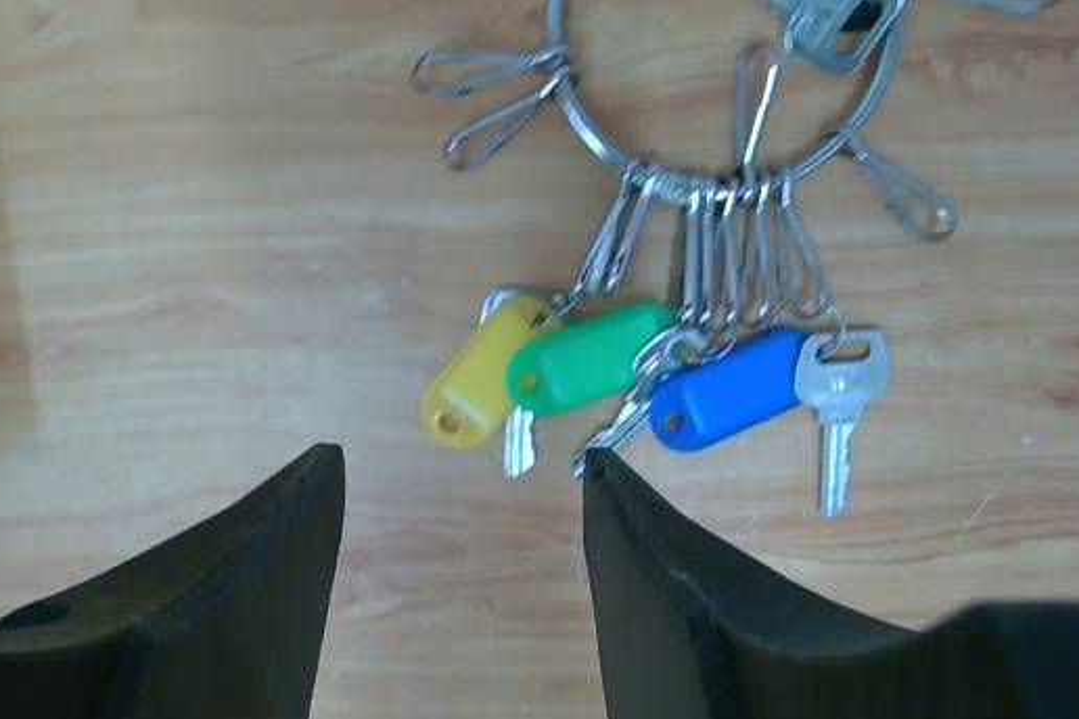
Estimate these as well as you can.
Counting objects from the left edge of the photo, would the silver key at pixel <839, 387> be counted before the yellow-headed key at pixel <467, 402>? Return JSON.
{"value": "no"}

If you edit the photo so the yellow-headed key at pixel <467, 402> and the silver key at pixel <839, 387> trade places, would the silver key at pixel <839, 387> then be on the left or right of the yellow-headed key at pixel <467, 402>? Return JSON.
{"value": "left"}

